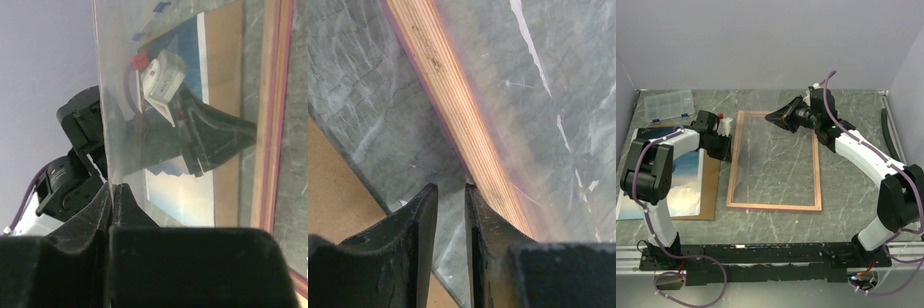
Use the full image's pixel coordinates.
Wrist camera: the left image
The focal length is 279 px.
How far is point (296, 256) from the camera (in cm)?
34.6
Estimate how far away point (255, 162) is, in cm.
37.7
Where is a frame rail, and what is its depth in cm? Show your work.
Pixel: (271, 128)
Edges: (258, 115), (283, 116)
Span in pixels = √((283 - 258)² + (116 - 115)²) = 25 px
Real span ≈ 3.0 cm
Depth = focal length × real span / span in pixels = 279 × 3.0 / 25 = 33.5 cm
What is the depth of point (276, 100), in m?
0.33
